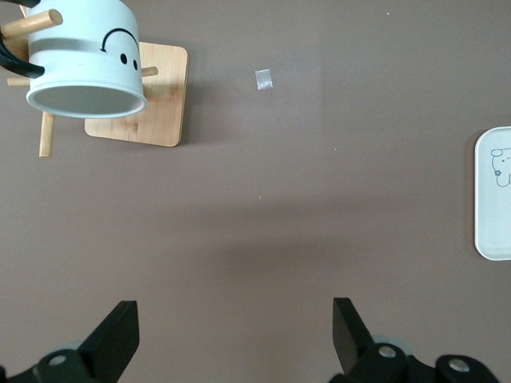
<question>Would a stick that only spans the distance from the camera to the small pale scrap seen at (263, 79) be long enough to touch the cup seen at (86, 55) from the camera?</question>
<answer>Yes</answer>
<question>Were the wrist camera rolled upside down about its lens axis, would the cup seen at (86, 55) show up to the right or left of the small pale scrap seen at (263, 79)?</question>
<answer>Right</answer>
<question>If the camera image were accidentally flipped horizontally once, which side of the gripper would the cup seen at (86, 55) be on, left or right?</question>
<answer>Right</answer>
